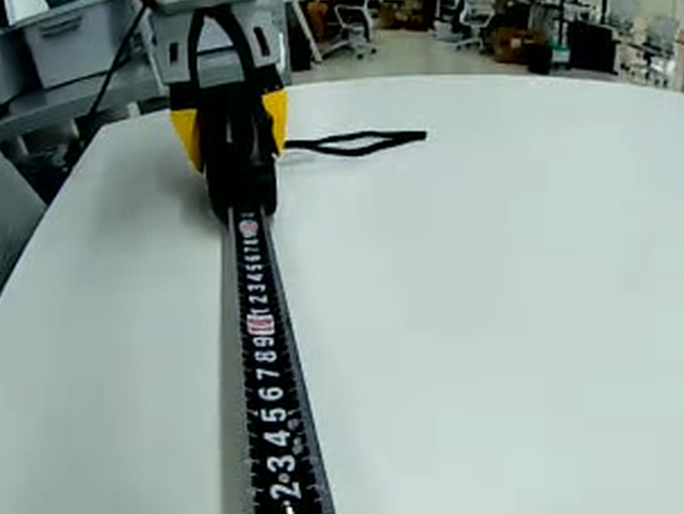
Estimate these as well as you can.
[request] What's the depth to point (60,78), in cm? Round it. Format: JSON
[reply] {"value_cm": 112}
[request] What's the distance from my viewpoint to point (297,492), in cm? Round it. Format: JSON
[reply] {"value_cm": 12}
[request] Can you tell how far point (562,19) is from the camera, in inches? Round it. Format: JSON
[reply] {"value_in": 164}
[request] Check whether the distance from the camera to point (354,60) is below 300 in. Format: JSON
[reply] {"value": true}
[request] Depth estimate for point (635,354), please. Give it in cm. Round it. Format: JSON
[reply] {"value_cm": 21}
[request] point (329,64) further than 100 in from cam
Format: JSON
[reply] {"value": true}
